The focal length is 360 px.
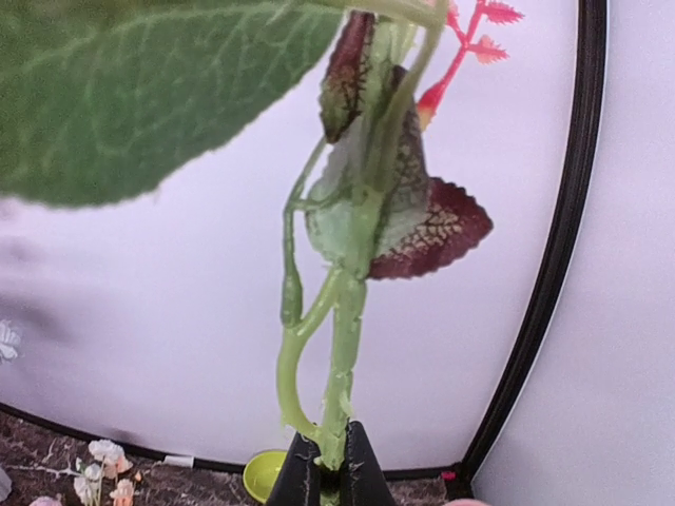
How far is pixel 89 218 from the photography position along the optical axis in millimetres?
422

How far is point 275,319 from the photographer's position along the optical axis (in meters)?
0.481

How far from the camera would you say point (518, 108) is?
37.3 cm

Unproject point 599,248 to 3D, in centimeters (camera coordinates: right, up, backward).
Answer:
(34.0, 0.7, -36.4)

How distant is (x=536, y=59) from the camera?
0.348 metres

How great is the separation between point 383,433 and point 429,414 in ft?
0.291

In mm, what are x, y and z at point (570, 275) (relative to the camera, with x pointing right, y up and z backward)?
(337, -31, -425)

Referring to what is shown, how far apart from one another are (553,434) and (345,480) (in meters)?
0.515

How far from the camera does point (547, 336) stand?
46.5 cm

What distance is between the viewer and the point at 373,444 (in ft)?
1.936

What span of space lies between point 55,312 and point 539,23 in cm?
82.8

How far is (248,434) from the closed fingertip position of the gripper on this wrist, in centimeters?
57.2

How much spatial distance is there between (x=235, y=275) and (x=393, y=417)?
357 mm

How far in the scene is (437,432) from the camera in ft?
1.919

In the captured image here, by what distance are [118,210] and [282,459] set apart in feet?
1.658

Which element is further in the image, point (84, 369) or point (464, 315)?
point (84, 369)

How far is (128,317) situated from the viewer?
19.03 inches

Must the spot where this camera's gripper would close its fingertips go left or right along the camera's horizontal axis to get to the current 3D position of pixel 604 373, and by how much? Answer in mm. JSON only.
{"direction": "right", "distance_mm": 332}

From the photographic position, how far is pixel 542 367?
1.532 ft

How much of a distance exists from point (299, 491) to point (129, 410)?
2.204 feet

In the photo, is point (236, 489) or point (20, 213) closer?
point (20, 213)

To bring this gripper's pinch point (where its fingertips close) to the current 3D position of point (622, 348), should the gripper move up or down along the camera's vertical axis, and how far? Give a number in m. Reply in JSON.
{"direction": "down", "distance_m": 0.056}

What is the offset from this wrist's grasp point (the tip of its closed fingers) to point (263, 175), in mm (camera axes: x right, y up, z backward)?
(-75, 142, -313)

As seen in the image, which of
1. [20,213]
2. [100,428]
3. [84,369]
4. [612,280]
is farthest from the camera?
[100,428]

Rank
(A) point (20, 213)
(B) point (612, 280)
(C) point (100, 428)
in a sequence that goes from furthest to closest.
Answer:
(C) point (100, 428)
(A) point (20, 213)
(B) point (612, 280)

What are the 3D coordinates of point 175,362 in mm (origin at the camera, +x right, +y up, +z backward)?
(-238, -169, -514)
